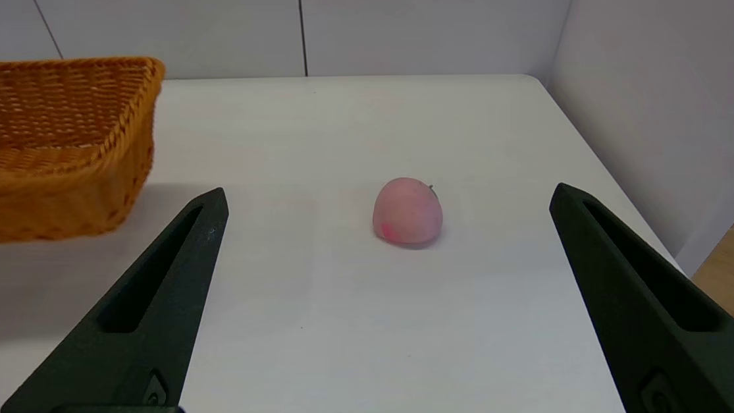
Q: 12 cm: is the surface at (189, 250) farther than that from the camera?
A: no
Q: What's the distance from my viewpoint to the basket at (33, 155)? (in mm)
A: 432 mm
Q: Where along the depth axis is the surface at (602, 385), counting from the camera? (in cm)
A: 29.3 cm
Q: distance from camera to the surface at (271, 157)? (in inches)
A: 20.9 in
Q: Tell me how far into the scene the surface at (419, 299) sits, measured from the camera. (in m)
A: 0.354 m
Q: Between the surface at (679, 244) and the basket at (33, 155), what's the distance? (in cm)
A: 65.9 cm
